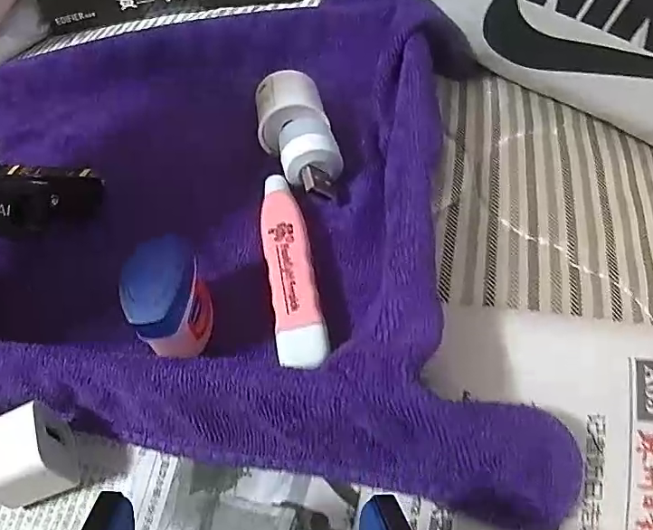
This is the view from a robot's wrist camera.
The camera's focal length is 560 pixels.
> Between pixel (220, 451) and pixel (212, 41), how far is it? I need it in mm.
They're about 216 millimetres apart.
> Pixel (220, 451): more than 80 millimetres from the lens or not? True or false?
True.
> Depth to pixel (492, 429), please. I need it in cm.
It's roughly 12.5 centimetres from the lens.
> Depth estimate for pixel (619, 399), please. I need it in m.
Its depth is about 0.152 metres.
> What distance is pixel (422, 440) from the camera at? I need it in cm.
About 12.3 centimetres.
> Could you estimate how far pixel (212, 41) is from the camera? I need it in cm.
The depth is 27.7 centimetres.
